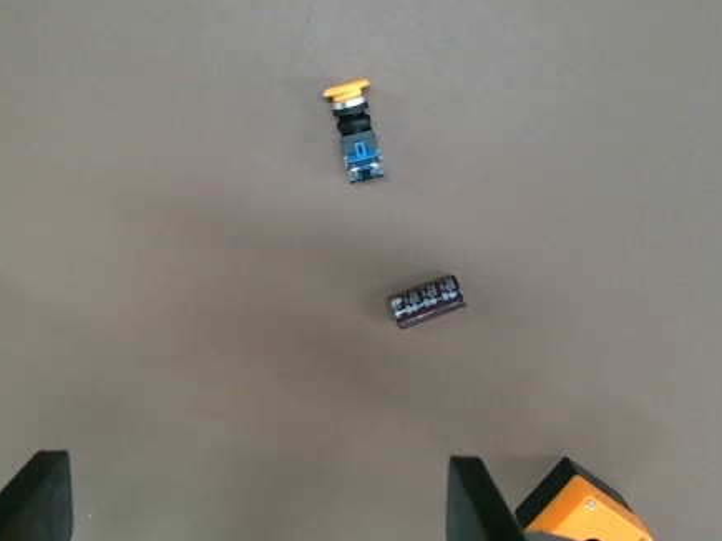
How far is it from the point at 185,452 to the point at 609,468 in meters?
0.401

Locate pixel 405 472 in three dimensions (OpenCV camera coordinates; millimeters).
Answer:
(41, 191, 625)

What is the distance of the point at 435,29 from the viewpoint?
528mm

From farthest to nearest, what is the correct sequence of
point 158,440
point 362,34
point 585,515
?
point 158,440, point 585,515, point 362,34

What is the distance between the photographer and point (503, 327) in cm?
59.1

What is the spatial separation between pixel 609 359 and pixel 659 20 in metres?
0.291

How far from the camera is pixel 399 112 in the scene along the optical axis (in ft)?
1.785

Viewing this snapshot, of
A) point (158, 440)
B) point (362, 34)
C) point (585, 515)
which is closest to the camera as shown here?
point (362, 34)

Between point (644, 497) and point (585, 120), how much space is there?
0.356 metres

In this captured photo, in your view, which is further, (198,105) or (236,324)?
(236,324)

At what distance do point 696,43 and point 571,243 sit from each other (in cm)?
18.8

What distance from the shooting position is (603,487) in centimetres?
61.0

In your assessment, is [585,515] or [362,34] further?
[585,515]

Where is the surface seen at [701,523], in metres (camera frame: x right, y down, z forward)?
(0.317, 0.236, 0.638)

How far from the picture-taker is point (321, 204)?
0.563m

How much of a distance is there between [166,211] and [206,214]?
3.7 centimetres

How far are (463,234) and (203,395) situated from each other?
0.285 metres

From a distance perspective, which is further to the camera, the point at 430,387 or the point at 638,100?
the point at 430,387

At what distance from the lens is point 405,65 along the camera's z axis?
0.535m

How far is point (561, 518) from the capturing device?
1.876ft

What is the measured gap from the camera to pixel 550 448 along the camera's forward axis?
61.9 centimetres

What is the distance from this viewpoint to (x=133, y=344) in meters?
0.594

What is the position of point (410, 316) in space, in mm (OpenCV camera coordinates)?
(41, 39, 560)
